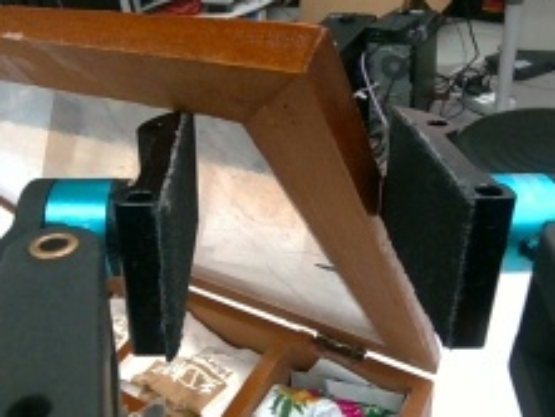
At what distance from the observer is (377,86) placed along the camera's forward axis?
167.6 centimetres

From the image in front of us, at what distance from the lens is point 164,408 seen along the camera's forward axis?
224 millimetres

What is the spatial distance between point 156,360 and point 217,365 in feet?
0.09

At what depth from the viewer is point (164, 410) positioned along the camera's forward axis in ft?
0.73

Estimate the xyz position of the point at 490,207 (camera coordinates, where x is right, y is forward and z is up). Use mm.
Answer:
(31, 82, 0)

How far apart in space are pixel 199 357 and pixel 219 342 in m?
0.02

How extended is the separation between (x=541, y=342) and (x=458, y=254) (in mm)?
16

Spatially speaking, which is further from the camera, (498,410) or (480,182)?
(498,410)

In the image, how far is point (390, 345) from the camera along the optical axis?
0.22 m

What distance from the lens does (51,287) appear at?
0.219ft

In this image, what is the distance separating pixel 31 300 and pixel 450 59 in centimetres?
233.9

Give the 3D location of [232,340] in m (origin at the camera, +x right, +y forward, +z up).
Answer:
(-0.022, 0.269, -0.064)

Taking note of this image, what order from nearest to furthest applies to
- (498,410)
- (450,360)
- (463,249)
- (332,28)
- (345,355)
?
1. (463,249)
2. (345,355)
3. (498,410)
4. (450,360)
5. (332,28)

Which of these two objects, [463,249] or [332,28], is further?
[332,28]

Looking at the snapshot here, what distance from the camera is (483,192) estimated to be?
0.278 feet

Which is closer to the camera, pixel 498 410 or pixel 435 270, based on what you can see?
pixel 435 270

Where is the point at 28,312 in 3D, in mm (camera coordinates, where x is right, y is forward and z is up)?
(-29, 62, -12)

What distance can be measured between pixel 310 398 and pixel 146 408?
6.7 centimetres

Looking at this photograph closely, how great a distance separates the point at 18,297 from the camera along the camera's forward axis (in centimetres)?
6.5

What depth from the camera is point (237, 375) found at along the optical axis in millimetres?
246

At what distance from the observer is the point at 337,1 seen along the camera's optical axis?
7.882 feet

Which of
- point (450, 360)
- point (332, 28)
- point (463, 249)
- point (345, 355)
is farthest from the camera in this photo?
point (332, 28)
